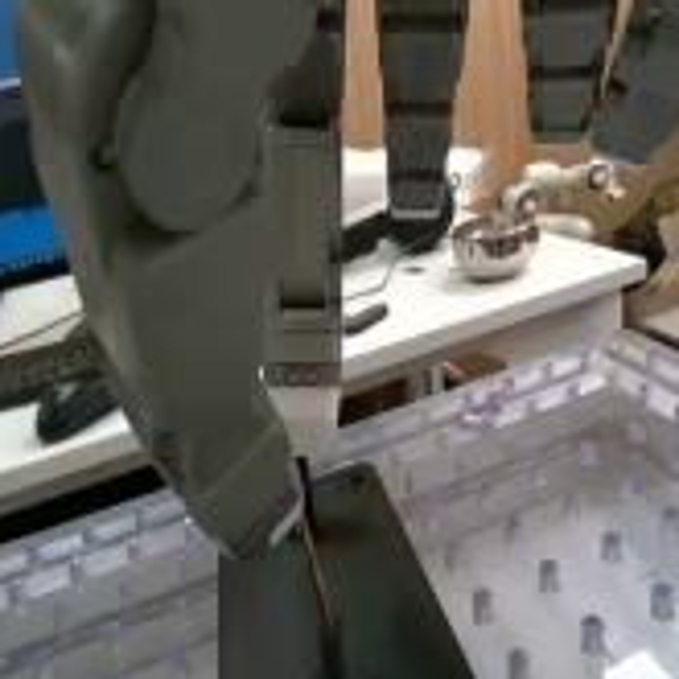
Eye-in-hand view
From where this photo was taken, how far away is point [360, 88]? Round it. Somewhere near 235 centimeters.
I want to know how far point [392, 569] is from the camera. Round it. Around 19 centimeters.
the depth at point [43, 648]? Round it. Depth: 22 centimeters.
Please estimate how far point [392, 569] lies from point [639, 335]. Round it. About 21 centimeters apart.
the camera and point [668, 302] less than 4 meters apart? Yes
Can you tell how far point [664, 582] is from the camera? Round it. I'd estimate 17 centimeters.
